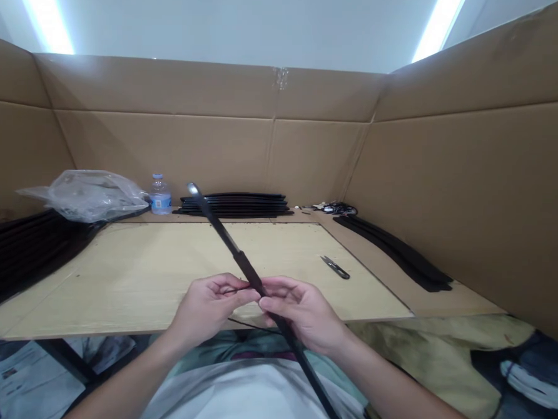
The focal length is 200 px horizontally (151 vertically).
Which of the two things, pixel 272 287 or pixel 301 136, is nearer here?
pixel 272 287

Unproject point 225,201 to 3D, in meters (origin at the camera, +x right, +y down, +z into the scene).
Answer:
(-0.210, -0.041, 0.737)

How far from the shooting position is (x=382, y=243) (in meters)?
0.659

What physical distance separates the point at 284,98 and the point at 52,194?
771 mm

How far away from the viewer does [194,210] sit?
2.301 feet

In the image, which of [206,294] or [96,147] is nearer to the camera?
[206,294]

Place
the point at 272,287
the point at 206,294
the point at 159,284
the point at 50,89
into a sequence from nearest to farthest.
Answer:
the point at 206,294
the point at 272,287
the point at 159,284
the point at 50,89

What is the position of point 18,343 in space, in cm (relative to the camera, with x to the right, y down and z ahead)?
(-108.2, 74.8, 62.6)

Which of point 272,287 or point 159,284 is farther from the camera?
point 159,284

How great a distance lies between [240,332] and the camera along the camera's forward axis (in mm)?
499

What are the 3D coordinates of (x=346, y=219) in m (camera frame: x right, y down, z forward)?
(0.246, 0.051, 0.819)

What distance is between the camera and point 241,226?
0.667m

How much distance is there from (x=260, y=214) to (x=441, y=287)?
53.0 centimetres

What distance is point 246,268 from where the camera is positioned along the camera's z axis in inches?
9.93

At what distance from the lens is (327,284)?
1.468ft

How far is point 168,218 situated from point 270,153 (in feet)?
1.650

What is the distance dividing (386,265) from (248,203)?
1.603 feet

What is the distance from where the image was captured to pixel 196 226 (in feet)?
2.058

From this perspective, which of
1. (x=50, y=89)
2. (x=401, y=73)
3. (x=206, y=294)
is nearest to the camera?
(x=206, y=294)

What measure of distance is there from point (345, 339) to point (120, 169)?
35.02 inches

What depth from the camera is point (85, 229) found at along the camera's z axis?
0.496 meters

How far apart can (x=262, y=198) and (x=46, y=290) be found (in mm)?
667

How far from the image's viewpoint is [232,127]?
0.671m
